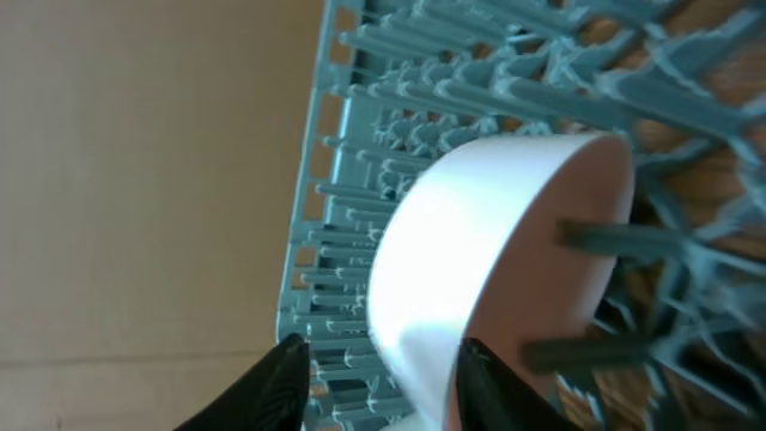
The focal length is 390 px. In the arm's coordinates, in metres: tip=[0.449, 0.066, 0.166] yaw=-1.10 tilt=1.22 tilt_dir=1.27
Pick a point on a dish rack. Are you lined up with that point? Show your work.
Dish rack: pixel (461, 71)
Spot straight below the gripper: (696, 342)
Error right in the image: about -0.118 m
Error up in the image: about 0.197 m
Image right, in the arm's axes = (cos(yaw), sin(yaw)) = (cos(-1.10), sin(-1.10)) = (0.454, -0.891)
Image up, in the arm's axes = (-sin(yaw), cos(yaw)) = (0.891, 0.454)
Move = error right * image right + error up * image up = -0.118 * (0.454, -0.891) + 0.197 * (0.891, 0.454) = (0.122, 0.195) m
Goal = tip + move = (0.449, 0.066) + (0.122, 0.195) = (0.571, 0.261) m
Length of the move = sqrt(0.122^2 + 0.195^2) = 0.230 m
Lined up (within 0.02 m)? 0.230 >= 0.02, so no
